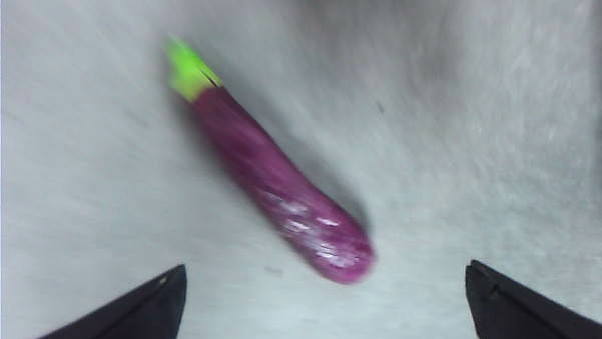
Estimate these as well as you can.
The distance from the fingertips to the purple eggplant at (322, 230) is 0.11 metres.
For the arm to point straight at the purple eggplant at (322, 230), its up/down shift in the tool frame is 0.04 metres down.
